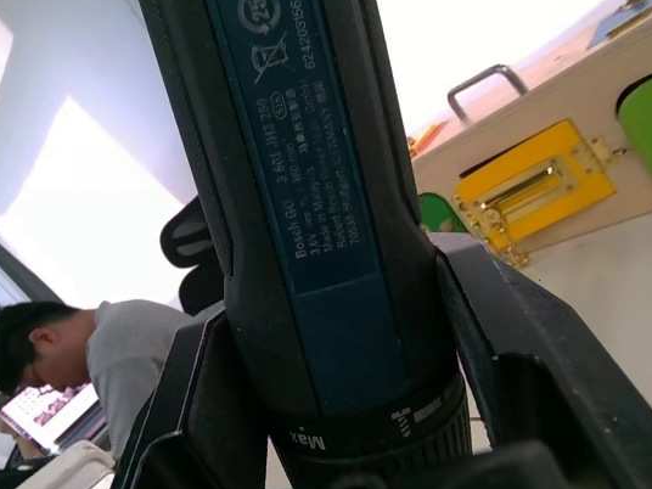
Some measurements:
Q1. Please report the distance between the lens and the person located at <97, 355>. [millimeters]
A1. Roughly 913 mm from the viewpoint.

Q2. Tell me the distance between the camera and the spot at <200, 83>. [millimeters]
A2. Depth: 62 mm.

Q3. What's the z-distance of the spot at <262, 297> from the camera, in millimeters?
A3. Close to 68 mm.

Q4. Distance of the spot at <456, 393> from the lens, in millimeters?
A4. Depth: 78 mm.

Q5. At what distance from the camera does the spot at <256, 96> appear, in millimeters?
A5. 61 mm, roughly.

